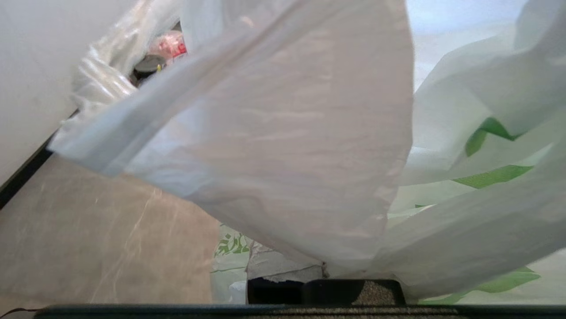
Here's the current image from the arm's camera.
Depth check: which is nearer the camera, the surface at [95, 181] or the surface at [31, 256]?
Answer: the surface at [31, 256]
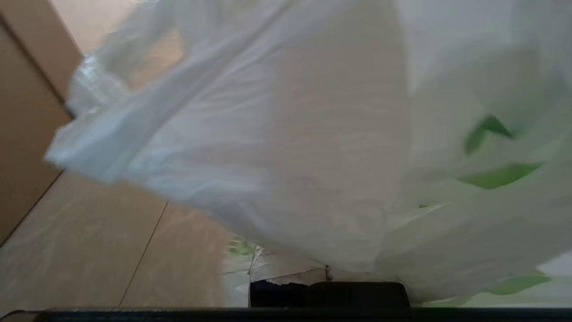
Depth check: which is nearer the camera, the surface at [71, 217] or the surface at [127, 291]?
Answer: the surface at [127, 291]
